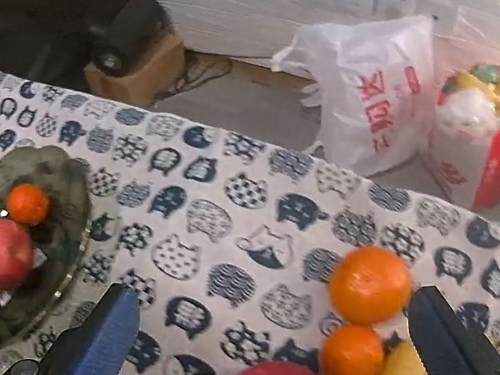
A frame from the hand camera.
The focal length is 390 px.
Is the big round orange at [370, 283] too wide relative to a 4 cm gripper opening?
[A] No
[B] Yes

B

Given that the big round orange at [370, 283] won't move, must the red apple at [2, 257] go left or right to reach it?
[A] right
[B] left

A

